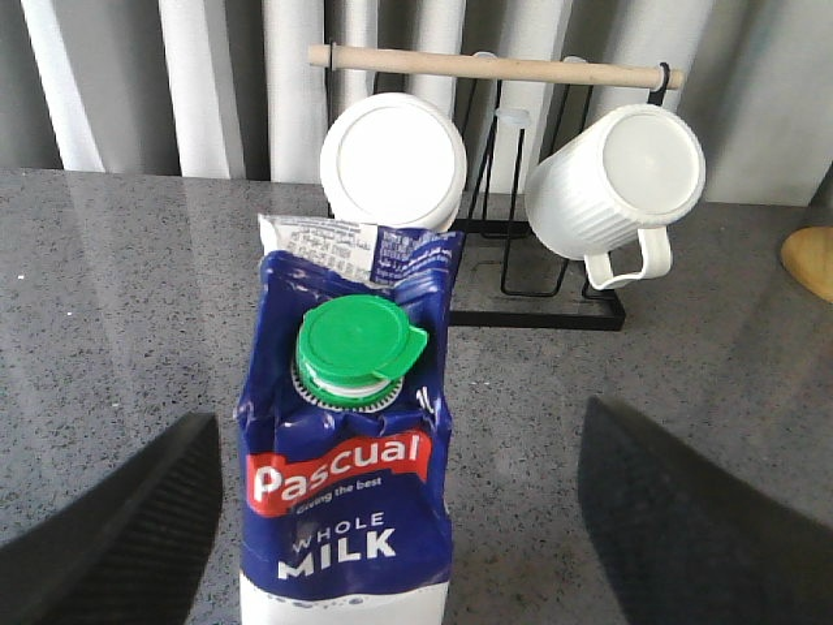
<question>With respect to the image's vertical axis, is the green cap at (359, 344) displaced down or up from the mug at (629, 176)?</question>
<answer>Down.</answer>
<question>For a robot that picked up the green cap at (359, 344), which way would it carry it to reach the mug, left or right in the frame?</question>
<answer>Right.</answer>
<question>Tell me whether the mug has to head closer to the camera or farther from the camera to reach the green cap at (359, 344).</question>
<answer>Closer.</answer>
<question>Is the mug narrow enough to fit between fingers with a 0.07 m opening? Reply YES or NO.</question>
<answer>NO.</answer>
